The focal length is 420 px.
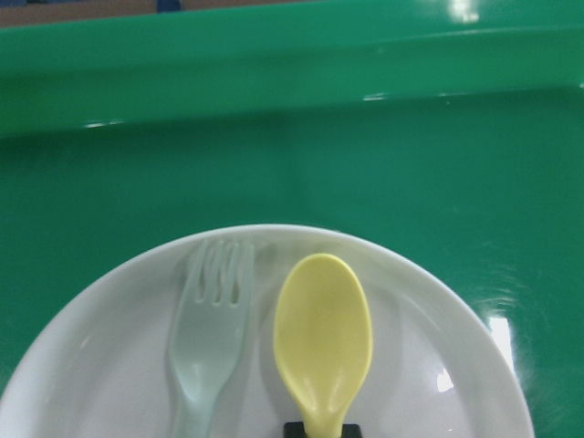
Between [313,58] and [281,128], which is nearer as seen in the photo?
[313,58]

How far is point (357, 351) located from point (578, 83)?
14.4 centimetres

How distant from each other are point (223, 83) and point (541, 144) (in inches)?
5.25

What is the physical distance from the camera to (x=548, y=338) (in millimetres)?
176

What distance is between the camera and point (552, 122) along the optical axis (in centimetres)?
17.8

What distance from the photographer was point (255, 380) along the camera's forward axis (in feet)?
0.536

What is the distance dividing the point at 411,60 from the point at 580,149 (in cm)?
8.6

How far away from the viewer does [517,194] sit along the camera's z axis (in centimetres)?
17.7

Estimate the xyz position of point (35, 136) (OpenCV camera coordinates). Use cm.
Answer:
(-10.2, -3.4, 16.8)

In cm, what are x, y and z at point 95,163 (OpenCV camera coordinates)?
(-7.8, -2.3, 16.9)

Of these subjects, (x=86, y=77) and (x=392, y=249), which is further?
(x=392, y=249)

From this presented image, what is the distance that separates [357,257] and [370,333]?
0.094ft

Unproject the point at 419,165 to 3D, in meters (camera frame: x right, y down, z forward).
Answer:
(0.053, -0.023, 0.175)

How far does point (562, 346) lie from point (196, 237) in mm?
157

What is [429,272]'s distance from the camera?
17.6 centimetres

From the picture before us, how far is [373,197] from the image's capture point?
0.573 feet

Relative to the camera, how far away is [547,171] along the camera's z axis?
0.178m

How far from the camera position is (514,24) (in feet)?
0.479

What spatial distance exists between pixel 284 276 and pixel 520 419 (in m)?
0.100

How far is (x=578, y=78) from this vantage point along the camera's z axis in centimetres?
17.4
